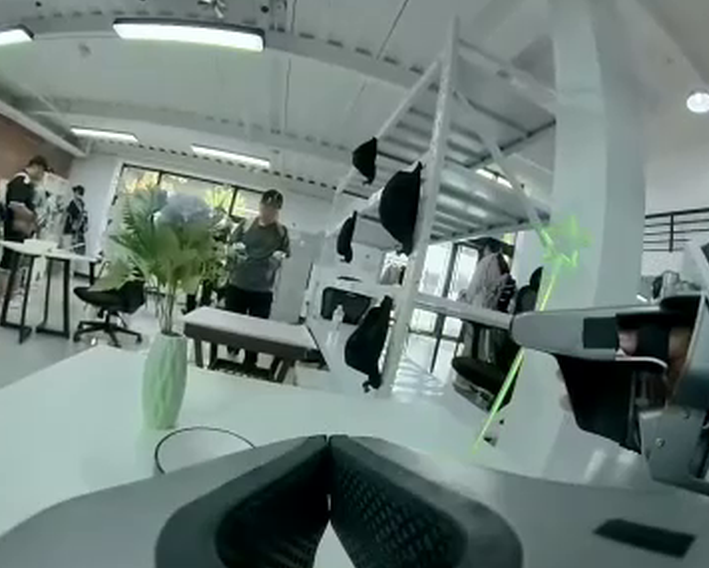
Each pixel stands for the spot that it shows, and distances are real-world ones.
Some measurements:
<question>How long would a straight line from the spot at 586,293 to the spot at 188,447 be? Tell me briefly.</question>
<answer>Roughly 5.0 feet.</answer>
<question>How long would a straight line from the spot at 287,56 to the spot at 576,130 be? Tell me briefly.</question>
<answer>Roughly 10.8 feet.</answer>
<question>How long would a straight line from the spot at 188,268 to the spot at 439,72 be? Tell me briefly.</question>
<answer>Roughly 5.0 feet.</answer>
<question>If I'm looking through this camera, how far away is the spot at 576,130? Tell me briefly.</question>
<answer>About 4.3 feet from the camera.</answer>
<question>Give me the depth of the spot at 188,268. Tell me briefly.</question>
<answer>Estimated at 1.2 feet.</answer>
